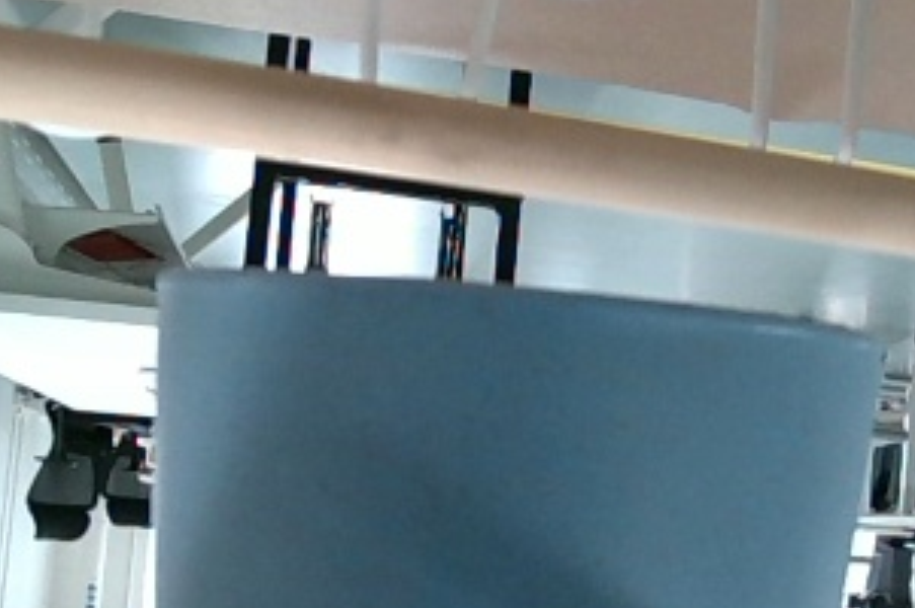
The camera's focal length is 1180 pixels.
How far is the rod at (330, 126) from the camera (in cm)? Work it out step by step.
Actual size: about 1.2 cm
Edges: (325, 163), (338, 81)
Size in pixels = sqrt((338 - 325)^2 + (163 - 81)^2) = 83 px
Depth = focal length * actual size / size in pixels = 1180 * 1.2 / 83 = 17.1 cm
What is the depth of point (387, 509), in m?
0.097
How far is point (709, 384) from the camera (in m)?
0.098
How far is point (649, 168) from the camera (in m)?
0.186
